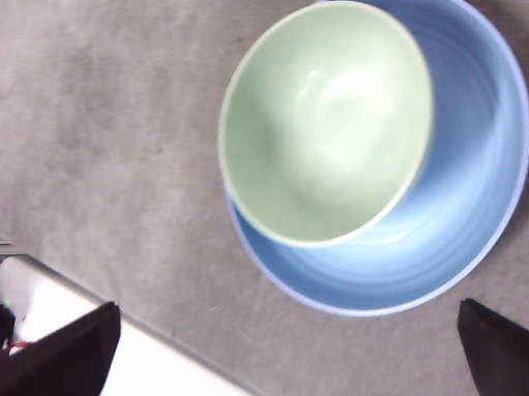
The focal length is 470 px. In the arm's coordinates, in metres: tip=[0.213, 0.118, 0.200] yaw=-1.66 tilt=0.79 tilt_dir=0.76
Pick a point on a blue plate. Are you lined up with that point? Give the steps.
Blue plate: pixel (434, 238)
Where the gripper would land if lowered straight down: (479, 288)
Offset right in the image ≈ -0.022 m
Offset up in the image ≈ 0.028 m
Image right, in the arm's axes = (cos(yaw), sin(yaw)) = (cos(-1.66), sin(-1.66)) = (-0.089, -0.996)
Image up, in the arm's axes = (-sin(yaw), cos(yaw)) = (0.996, -0.089)
Move = offset right × image right + offset up × image up = -0.022 × (-0.089, -0.996) + 0.028 × (0.996, -0.089) = (0.030, 0.019) m
New position = tip + move = (0.213, 0.118) + (0.030, 0.019) = (0.243, 0.137) m
Distance to move = √(0.030² + 0.019²) = 0.036 m
Lined up (within 0.02 m)? 0.036 ≥ 0.02, so no
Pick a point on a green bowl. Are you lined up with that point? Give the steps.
Green bowl: pixel (326, 117)
Where the gripper would land if lowered straight down: (479, 288)
Offset right in the image ≈ -0.091 m
Offset up in the image ≈ 0.111 m
Image right, in the arm's axes = (cos(yaw), sin(yaw)) = (cos(-1.66), sin(-1.66)) = (-0.089, -0.996)
Image up, in the arm's axes = (-sin(yaw), cos(yaw)) = (0.996, -0.089)
Move = offset right × image right + offset up × image up = -0.091 × (-0.089, -0.996) + 0.111 × (0.996, -0.089) = (0.119, 0.081) m
New position = tip + move = (0.213, 0.118) + (0.119, 0.081) = (0.332, 0.199) m
Distance to move = √(0.119² + 0.081²) = 0.144 m
Lined up (within 0.02 m)? 0.144 ≥ 0.02, so no
